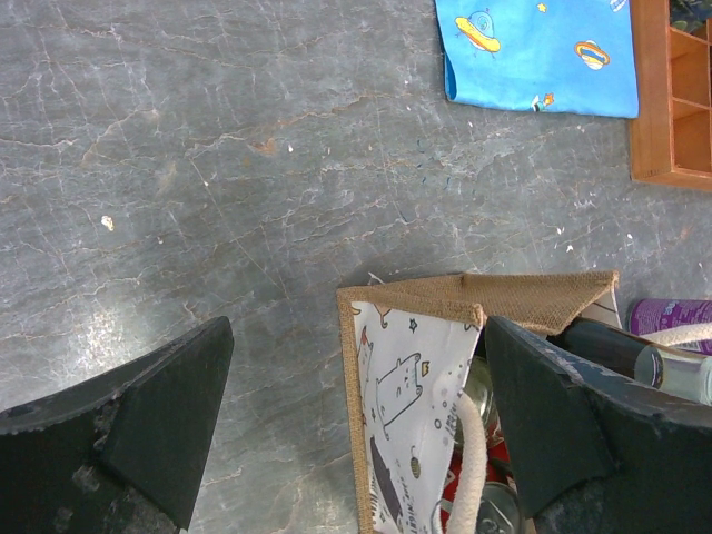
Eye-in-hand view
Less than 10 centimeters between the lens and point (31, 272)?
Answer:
No.
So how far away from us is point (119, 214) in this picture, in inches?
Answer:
11.6 inches.
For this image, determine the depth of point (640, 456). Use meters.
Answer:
0.065 meters.
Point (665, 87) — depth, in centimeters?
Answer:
50.4 centimeters.
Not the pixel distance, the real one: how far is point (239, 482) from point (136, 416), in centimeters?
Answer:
27.6 centimeters.
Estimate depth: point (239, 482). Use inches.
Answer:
12.7 inches.
